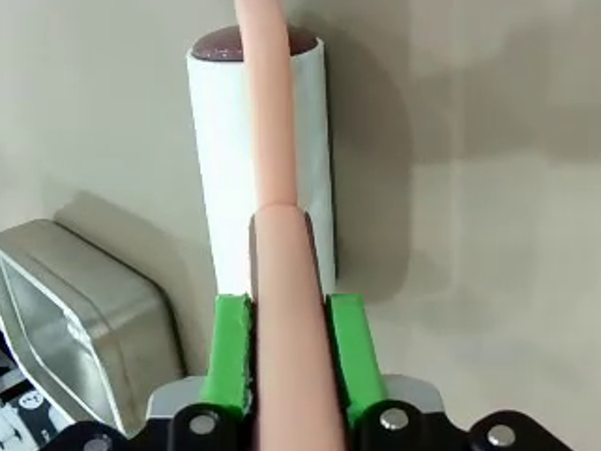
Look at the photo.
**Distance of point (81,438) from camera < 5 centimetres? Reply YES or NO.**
NO.

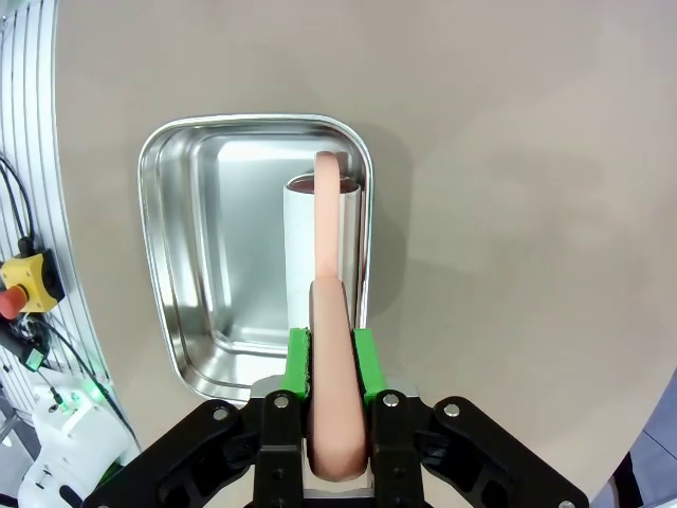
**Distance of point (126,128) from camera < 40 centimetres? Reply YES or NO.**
YES.

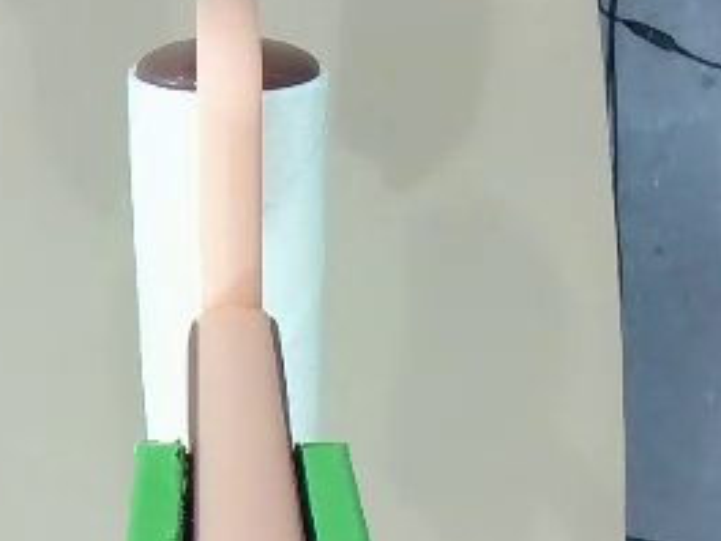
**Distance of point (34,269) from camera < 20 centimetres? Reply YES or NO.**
NO.

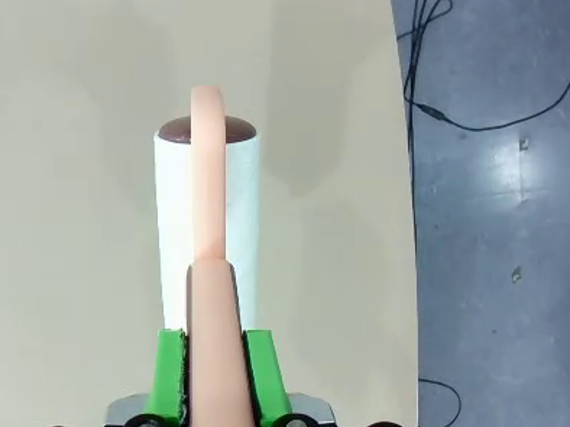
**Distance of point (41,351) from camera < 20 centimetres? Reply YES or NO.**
NO.

